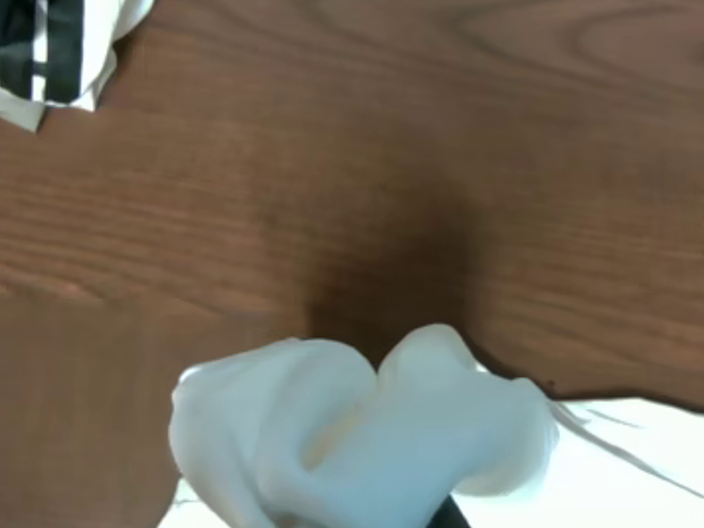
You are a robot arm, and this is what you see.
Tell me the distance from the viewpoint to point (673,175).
Approximately 0.446 metres
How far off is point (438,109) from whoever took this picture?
Approximately 0.463 metres
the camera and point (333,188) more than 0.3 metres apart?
Yes
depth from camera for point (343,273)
Approximately 0.425 metres
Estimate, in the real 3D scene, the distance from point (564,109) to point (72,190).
Approximately 0.350 metres
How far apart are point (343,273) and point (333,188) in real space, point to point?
Approximately 0.061 metres
